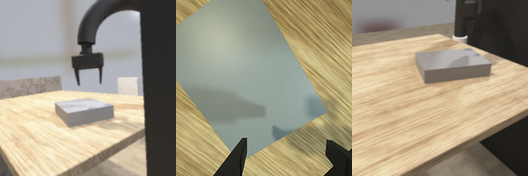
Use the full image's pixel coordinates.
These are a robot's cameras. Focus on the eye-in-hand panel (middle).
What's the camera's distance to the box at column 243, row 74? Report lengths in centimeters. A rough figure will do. Depth: 20 centimeters.
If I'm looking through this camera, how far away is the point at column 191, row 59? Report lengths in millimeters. That's 194 millimeters.
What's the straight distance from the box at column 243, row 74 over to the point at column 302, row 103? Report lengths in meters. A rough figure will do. Roughly 0.11 meters.
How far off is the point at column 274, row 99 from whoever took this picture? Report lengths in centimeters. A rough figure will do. The point at column 274, row 99 sits about 20 centimeters away.
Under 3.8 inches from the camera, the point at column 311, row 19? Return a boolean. false
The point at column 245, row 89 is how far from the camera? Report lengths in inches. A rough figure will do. Around 8 inches.
